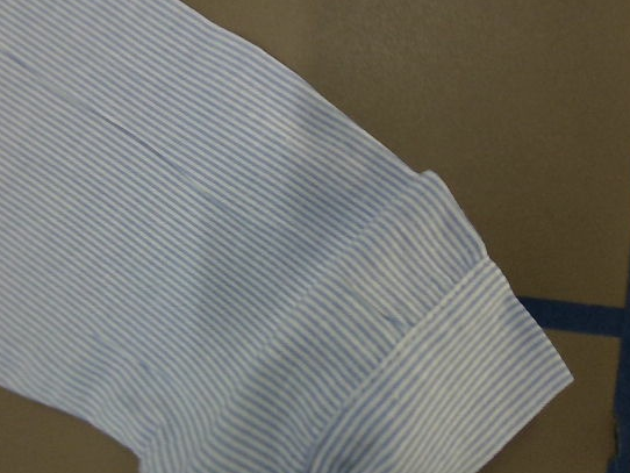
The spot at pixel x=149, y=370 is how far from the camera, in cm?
From the viewpoint of this photo, the spot at pixel x=149, y=370 is 19.0 centimeters away.
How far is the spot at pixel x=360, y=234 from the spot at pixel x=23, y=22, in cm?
The direct distance between the spot at pixel x=360, y=234 and the spot at pixel x=23, y=22 works out to 15.1 centimeters.
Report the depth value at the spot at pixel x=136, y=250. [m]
In camera coordinates, the spot at pixel x=136, y=250 has a depth of 0.195 meters.
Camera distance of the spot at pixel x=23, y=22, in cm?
The distance between the lens and the spot at pixel x=23, y=22 is 20.3 centimeters.
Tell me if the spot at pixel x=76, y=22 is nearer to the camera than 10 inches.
Yes
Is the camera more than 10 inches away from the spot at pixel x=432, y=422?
No
